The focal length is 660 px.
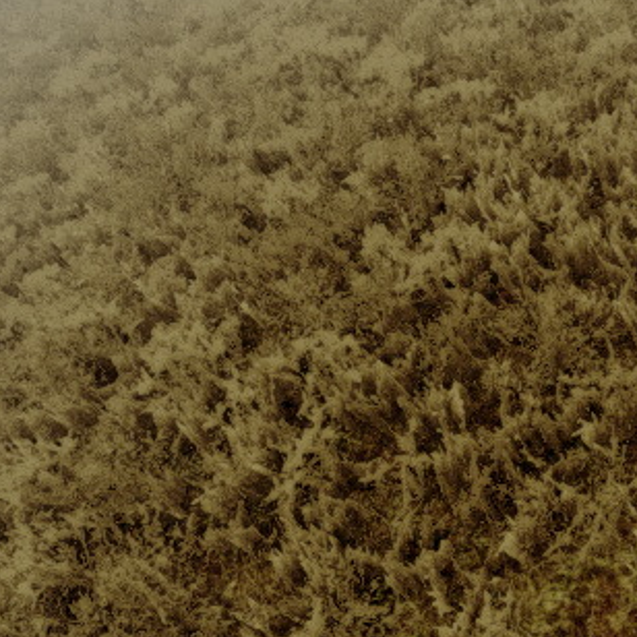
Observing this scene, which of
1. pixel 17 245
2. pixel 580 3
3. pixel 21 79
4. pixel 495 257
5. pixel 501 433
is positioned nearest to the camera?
pixel 501 433

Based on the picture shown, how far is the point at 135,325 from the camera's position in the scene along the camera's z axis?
18.3 ft

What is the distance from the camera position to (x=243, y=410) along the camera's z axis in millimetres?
4679

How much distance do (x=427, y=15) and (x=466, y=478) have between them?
4.92 meters

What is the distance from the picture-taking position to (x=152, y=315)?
5.90 metres

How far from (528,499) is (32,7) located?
14.2 metres

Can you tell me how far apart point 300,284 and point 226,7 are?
6292 mm

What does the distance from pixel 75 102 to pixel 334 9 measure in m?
4.04

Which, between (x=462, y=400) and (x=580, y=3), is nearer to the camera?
(x=462, y=400)

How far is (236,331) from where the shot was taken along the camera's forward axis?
5173 millimetres

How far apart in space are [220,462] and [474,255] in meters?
2.13

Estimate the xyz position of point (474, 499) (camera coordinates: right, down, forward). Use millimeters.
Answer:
(820, 888, 3534)

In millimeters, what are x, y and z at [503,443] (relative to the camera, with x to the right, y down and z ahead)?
(1025, 650, 3684)

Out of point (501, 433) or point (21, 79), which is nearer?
point (501, 433)

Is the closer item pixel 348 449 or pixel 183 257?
pixel 348 449

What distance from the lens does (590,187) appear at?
4918 mm

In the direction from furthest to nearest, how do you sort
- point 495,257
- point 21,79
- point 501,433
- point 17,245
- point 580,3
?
point 21,79
point 17,245
point 580,3
point 495,257
point 501,433

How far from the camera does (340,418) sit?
4353 millimetres

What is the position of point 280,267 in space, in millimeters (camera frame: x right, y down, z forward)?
(-261, -418, 5073)

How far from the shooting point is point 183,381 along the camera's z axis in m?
5.00

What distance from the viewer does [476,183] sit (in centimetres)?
508

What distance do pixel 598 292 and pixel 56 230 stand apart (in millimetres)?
5306

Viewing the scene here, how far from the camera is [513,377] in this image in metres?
4.22
